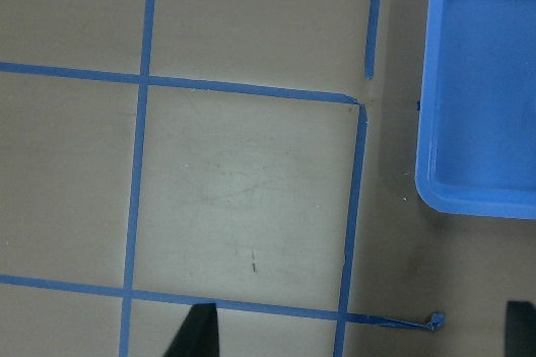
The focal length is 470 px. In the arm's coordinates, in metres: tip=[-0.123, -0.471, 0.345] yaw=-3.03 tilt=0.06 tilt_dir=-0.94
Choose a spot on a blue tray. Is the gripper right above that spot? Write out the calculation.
Blue tray: pixel (522, 19)
Going straight down, the gripper lands at: (349, 174)
Gap right in the picture ≈ 0.183 m
Gap up in the picture ≈ 0.163 m
Picture right, in the arm's axes = (cos(yaw), sin(yaw)) = (cos(-3.03), sin(-3.03)) = (-0.994, -0.111)
Picture up, in the arm's axes = (-sin(yaw), cos(yaw)) = (0.111, -0.994)
Move = gap right × picture right + gap up × picture up = 0.183 × (-0.994, -0.111) + 0.163 × (0.111, -0.994) = (-0.164, -0.182) m
New position = tip + move = (-0.123, -0.471) + (-0.164, -0.182) = (-0.287, -0.653) m
Length of the move = √((-0.164)² + (-0.182)²) = 0.245 m
Lined up (within 0.02 m)? 0.245 ≥ 0.02, so no
